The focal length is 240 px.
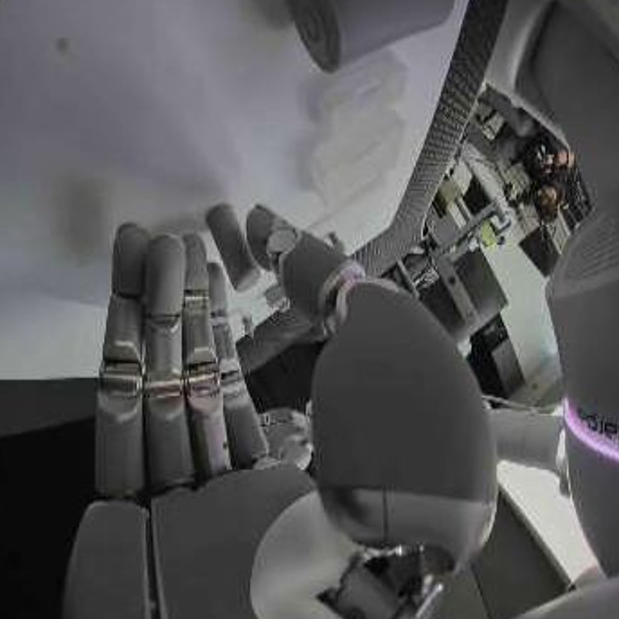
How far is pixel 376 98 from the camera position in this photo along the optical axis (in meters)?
0.118

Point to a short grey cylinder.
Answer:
(373,4)

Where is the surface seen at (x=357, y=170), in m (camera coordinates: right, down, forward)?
(0.035, -0.078, 0.159)

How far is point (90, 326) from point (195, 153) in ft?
0.394

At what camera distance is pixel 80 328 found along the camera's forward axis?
0.112 metres

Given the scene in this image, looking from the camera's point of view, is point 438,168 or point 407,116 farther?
point 438,168

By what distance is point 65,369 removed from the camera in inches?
5.33

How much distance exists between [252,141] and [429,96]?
0.477 ft

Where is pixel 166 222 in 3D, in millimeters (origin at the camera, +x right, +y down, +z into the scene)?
(-69, -36, 103)

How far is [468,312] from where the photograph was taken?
1156 millimetres

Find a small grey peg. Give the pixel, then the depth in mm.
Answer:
[231,245], 111 mm

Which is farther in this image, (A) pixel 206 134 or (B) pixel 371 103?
(B) pixel 371 103

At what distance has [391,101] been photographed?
12.6cm

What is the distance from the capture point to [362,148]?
0.472 ft

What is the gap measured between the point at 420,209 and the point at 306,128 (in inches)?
14.88

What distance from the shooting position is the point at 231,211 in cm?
11.7

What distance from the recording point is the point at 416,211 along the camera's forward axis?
0.421 m

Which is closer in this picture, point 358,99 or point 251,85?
point 251,85

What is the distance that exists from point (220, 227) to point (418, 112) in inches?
6.68
